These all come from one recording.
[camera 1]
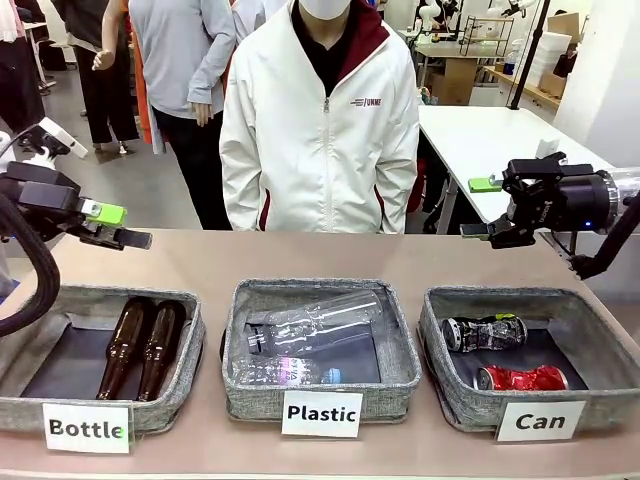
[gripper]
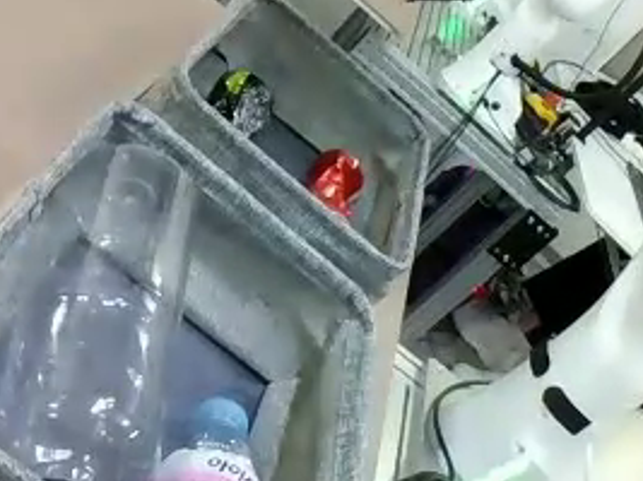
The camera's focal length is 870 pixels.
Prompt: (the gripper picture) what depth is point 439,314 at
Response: 2.105 meters

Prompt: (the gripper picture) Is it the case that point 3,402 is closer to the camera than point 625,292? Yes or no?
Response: Yes

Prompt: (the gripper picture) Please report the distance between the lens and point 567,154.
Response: 2.095 meters

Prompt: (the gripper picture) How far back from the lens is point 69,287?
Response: 0.502 meters

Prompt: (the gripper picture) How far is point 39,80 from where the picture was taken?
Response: 0.621 meters

